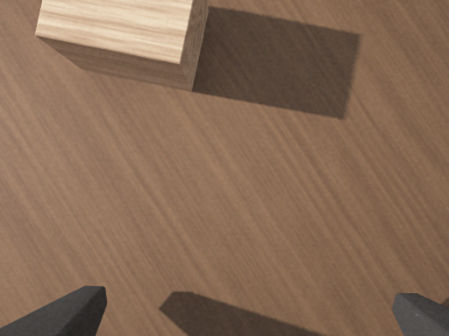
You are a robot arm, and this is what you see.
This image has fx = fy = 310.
Query: In the camera on the hand, the block is how much up or down from the gripper center line?
Result: Up 8cm.
Query: What's the horizontal offset of the block from the tool tip in this view?
Result: Left 4cm.
Query: In the direction the gripper is pointing, how far off is the block?
Result: 1cm.
